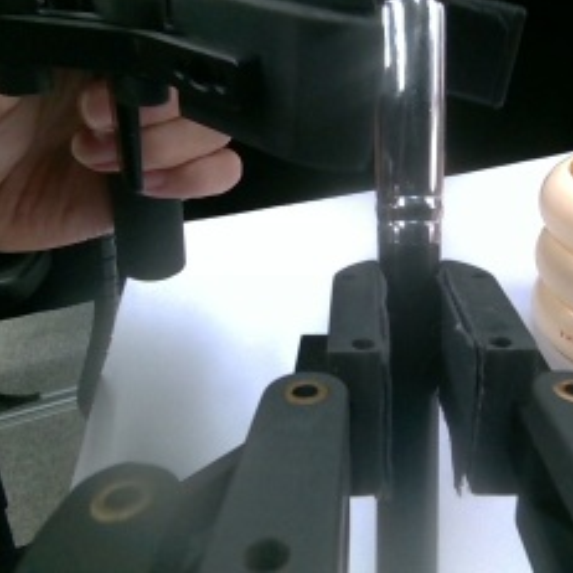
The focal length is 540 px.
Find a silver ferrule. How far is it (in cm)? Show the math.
Location: (410, 105)
Opposite edges: (378, 122), (442, 123)
Apparent span = sqrt((442 - 378)^2 + (123 - 122)^2) = 64 px
Real span ≈ 1.1 cm
Distance from the camera = focal length * real span / apparent span = 540 * 1.1 / 64 = 9.3 cm
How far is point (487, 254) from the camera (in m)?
0.407
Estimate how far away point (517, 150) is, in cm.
94.3
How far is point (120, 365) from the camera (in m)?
0.336
